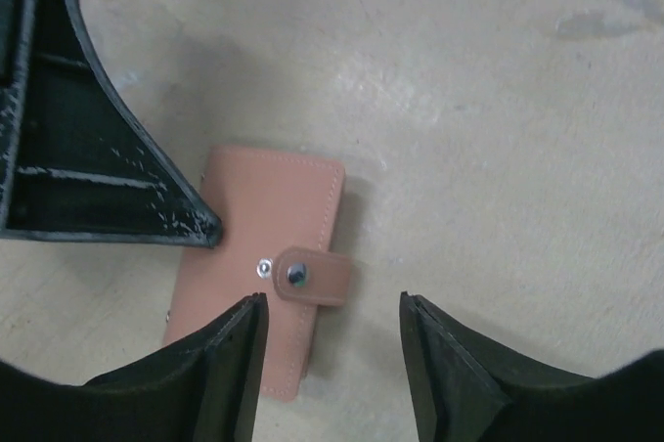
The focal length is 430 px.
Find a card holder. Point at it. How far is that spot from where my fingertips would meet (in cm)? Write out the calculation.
Where the fingertips would meet: pixel (333, 316), depth ≈ 14.6 cm
Card holder: pixel (270, 190), depth ≈ 19.1 cm
Ahead = object depth − fingertip depth = 19.1 − 14.6 = 4.5 cm
Right of the fingertips ≈ -2.9 cm
Down from the fingertips ≈ -4.6 cm
Distance = √(ahead² + right² + down²) = √(4.5² + (-2.9)² + (-4.6)²) = 7.1 cm
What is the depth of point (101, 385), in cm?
6.7
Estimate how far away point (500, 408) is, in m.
0.061
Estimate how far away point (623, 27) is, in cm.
18.4
